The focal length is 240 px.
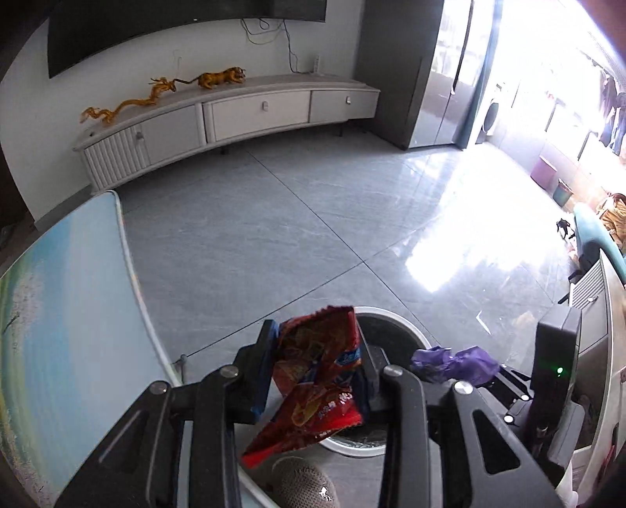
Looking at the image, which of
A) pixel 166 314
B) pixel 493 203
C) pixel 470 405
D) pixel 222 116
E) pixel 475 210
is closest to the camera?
pixel 470 405

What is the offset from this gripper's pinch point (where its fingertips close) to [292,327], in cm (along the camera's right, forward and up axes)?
(-0.7, -2.8, 0.7)

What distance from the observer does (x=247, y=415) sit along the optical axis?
63mm

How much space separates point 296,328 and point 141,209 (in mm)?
1128

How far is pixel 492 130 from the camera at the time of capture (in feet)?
7.245

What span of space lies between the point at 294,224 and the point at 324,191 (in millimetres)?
264

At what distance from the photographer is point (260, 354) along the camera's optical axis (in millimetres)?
87

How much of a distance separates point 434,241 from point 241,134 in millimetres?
1065

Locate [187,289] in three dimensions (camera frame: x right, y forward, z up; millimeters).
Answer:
(-381, 678, -82)

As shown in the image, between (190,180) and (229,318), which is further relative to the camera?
(190,180)

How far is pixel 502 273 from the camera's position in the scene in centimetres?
86.2

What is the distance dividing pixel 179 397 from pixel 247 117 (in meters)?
1.267

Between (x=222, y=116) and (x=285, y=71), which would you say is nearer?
(x=222, y=116)

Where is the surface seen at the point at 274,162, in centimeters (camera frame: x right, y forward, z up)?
(-18.8, 117.5, 53.2)

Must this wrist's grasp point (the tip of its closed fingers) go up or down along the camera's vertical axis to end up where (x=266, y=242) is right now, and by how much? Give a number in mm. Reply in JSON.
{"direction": "up", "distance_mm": 107}

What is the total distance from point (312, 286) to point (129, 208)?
0.940 meters

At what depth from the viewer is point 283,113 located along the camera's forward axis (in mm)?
1113

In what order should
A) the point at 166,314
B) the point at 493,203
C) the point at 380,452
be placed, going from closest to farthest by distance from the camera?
the point at 380,452 → the point at 166,314 → the point at 493,203

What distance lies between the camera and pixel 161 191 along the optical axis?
972mm

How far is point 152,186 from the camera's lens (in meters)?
0.993

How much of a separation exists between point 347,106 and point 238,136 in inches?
28.60

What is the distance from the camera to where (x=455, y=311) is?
0.721 meters

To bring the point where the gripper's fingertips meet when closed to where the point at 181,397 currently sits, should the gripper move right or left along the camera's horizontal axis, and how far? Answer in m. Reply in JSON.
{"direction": "left", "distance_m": 0.044}

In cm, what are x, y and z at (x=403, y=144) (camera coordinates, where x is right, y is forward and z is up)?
(64.9, 143.4, 83.0)

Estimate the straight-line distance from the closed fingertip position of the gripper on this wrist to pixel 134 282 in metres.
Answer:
0.160

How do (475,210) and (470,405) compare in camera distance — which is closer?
(470,405)

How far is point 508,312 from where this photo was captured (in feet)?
2.408
